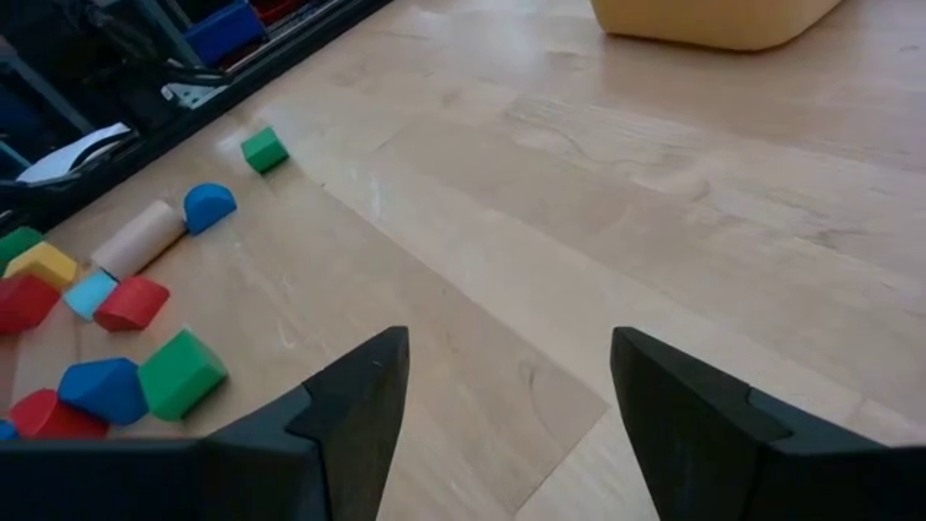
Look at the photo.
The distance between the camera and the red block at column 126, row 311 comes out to 288 mm.
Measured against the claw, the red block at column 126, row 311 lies left.
